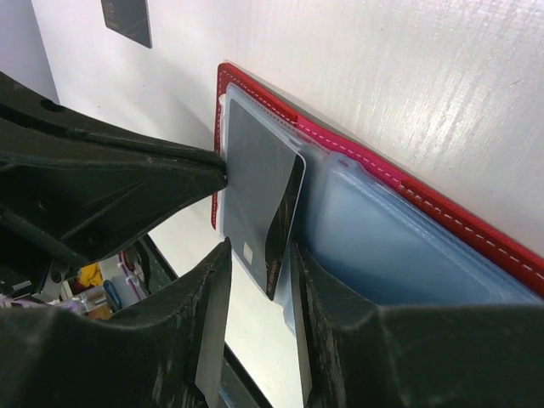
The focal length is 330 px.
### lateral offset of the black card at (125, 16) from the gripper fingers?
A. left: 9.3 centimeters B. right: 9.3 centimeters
A. left: 9.3 centimeters

